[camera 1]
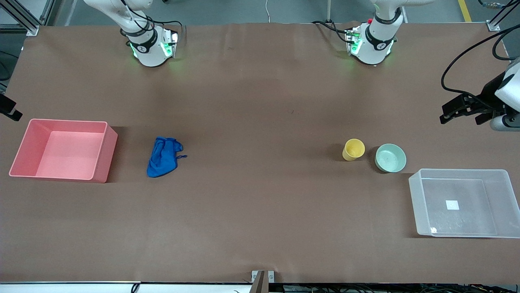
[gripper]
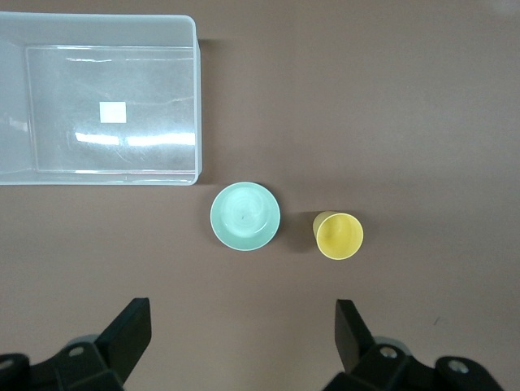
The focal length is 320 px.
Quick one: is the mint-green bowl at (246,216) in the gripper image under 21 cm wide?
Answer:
yes
